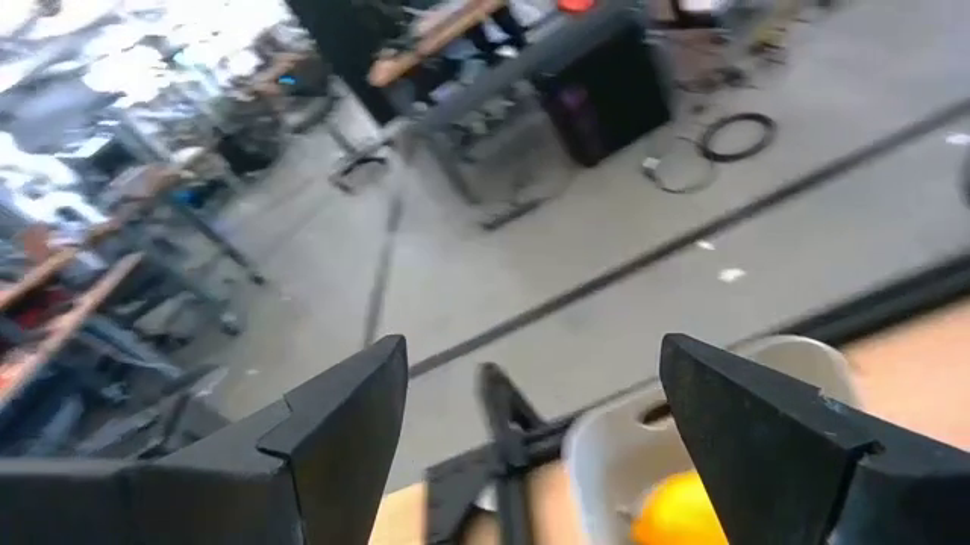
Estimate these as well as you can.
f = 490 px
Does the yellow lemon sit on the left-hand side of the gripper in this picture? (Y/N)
N
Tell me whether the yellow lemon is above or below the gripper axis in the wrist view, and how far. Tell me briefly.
Looks like 13.4 centimetres down.
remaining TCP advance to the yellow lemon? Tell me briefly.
8.3 centimetres or so.
